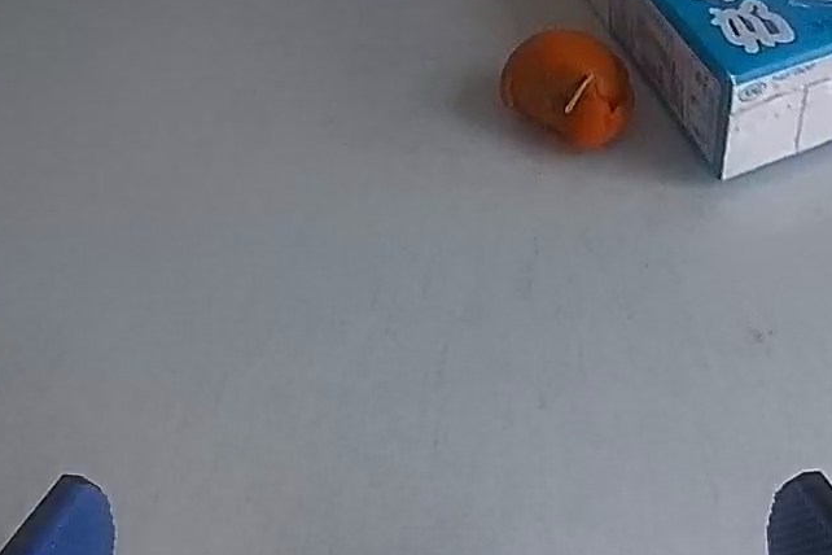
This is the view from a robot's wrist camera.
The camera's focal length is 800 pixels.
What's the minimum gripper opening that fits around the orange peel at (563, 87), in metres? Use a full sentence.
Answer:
In reality, the orange peel at (563, 87) is 0.040 m wide.
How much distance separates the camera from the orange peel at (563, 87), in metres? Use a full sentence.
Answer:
In camera coordinates, the orange peel at (563, 87) has a depth of 0.228 m.
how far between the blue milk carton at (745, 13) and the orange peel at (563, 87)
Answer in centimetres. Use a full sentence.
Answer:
The 3D distance between the blue milk carton at (745, 13) and the orange peel at (563, 87) comes to 5.8 cm.
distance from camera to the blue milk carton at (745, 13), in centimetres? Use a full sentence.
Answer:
The camera sees the blue milk carton at (745, 13) at a depth of 20.2 cm.
